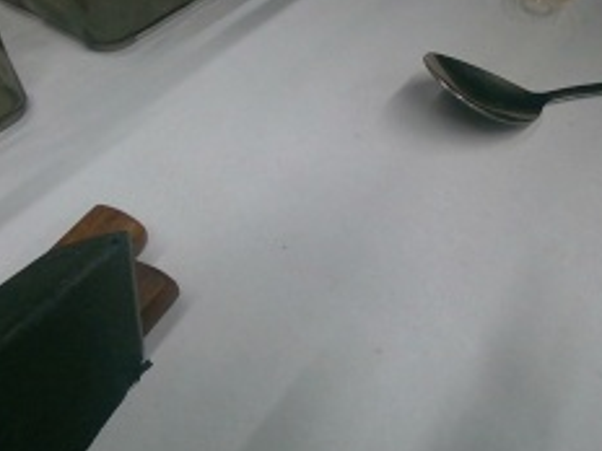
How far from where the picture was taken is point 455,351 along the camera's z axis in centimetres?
14.2

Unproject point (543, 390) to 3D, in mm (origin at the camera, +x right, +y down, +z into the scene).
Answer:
(61, 41, 136)

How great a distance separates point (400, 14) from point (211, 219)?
13.1 centimetres

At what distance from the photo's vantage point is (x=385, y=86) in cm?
20.6

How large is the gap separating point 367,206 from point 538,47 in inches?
4.58

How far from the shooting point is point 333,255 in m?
0.160

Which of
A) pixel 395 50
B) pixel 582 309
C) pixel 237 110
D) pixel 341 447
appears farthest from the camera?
pixel 395 50

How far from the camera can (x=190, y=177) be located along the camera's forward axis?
17.7 cm

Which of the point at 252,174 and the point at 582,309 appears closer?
the point at 582,309

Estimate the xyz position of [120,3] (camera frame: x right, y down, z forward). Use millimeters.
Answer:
(-63, -78, 204)

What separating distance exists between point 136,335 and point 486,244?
11.0 cm

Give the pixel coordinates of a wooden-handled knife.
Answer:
(141, 278)

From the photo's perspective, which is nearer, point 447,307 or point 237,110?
point 447,307

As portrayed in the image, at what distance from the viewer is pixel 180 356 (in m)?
0.142

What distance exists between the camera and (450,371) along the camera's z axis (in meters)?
0.139

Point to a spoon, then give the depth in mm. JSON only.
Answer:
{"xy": [491, 94], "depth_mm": 187}

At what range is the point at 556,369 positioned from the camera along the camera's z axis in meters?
0.139

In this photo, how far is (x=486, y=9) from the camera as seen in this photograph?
24.0 centimetres

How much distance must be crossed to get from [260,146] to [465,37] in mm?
105
